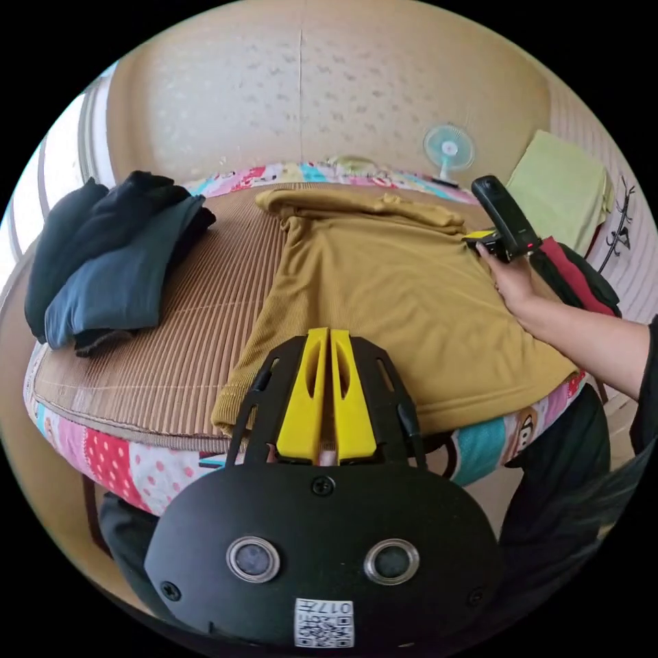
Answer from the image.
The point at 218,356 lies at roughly 17.6cm from the camera.
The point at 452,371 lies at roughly 17.4cm from the camera.
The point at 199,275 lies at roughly 26.4cm from the camera.
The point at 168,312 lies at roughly 21.4cm from the camera.
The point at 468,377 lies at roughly 17.0cm from the camera.
